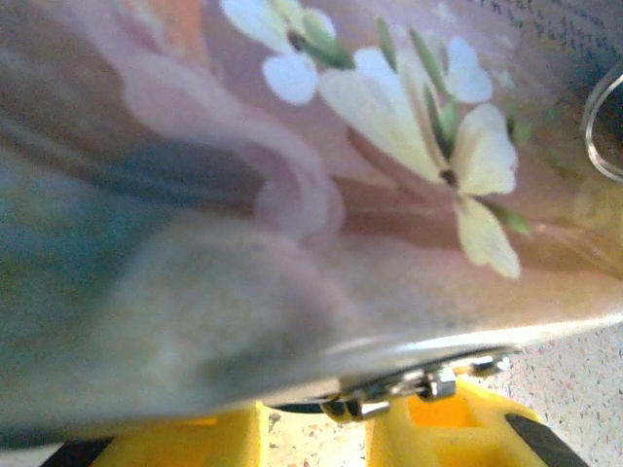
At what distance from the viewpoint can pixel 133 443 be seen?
0.057 meters

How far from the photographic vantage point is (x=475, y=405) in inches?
2.62

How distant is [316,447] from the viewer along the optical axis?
0.353 ft

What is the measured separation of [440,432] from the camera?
5.8cm

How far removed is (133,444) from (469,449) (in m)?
0.051

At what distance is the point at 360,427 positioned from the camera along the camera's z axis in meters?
0.116

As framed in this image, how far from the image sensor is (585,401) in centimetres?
17.0

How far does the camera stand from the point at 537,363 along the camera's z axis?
163mm

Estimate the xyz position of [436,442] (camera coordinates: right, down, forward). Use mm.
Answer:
(19, 31, 56)

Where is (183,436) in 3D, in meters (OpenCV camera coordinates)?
(-0.020, 0.031, 0.058)

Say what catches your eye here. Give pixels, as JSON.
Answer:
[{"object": "small silvery metal fitting", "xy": [418, 383]}, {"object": "padlock", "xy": [588, 122]}]

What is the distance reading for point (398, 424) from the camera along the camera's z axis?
0.063 metres
